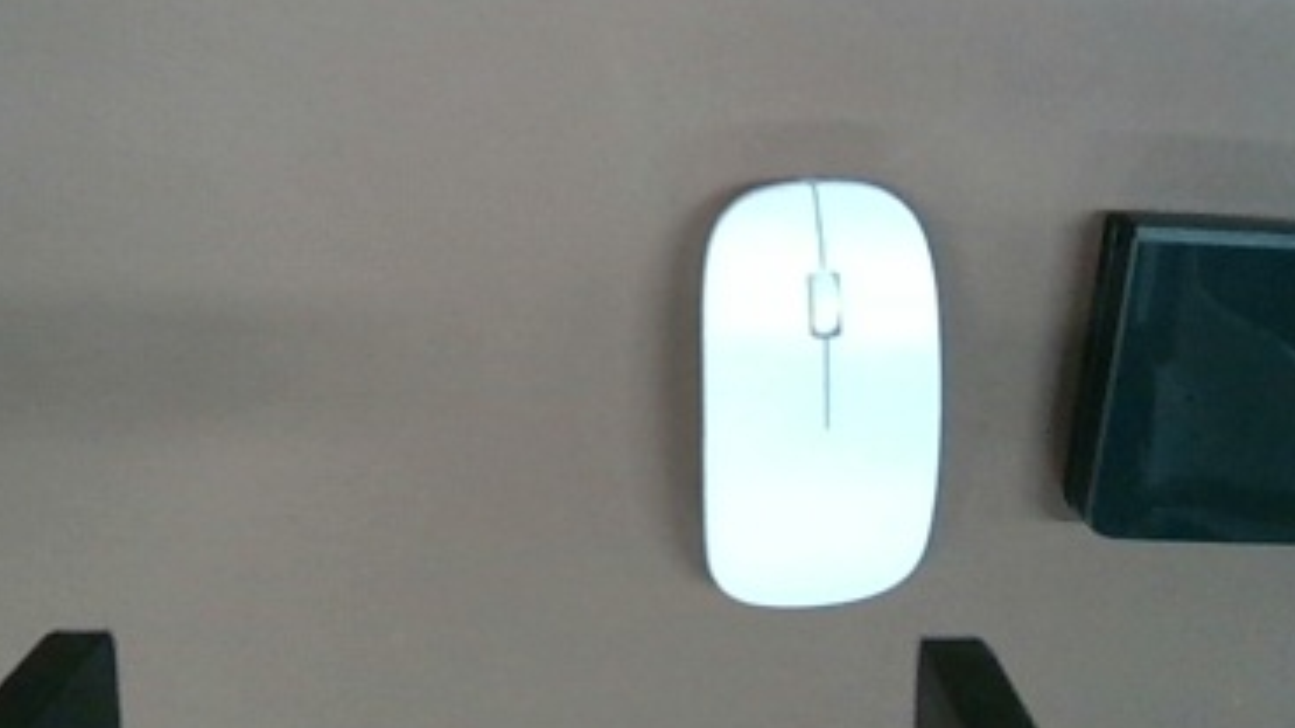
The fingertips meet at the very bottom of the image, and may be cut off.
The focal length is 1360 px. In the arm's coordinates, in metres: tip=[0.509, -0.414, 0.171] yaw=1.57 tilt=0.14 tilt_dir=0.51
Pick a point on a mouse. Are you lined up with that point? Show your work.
Mouse: pixel (820, 306)
Spot straight below the gripper: (510, 305)
Offset right in the image ≈ 0.072 m
Offset up in the image ≈ 0.004 m
Image right, in the arm's axes = (cos(yaw), sin(yaw)) = (cos(1.57), sin(1.57)) = (0.001, 1.000)
Image up, in the arm's axes = (-sin(yaw), cos(yaw)) = (-1.000, 0.001)
Move = offset right × image right + offset up × image up = 0.072 × (0.001, 1.000) + 0.004 × (-1.000, 0.001) = (-0.004, 0.072) m
Goal = tip + move = (0.509, -0.414) + (-0.004, 0.072) = (0.505, -0.342) m
Distance to move = √((-0.004)² + 0.072²) = 0.072 m
Lined up (within 0.02 m)? 0.072 ≥ 0.02, so no
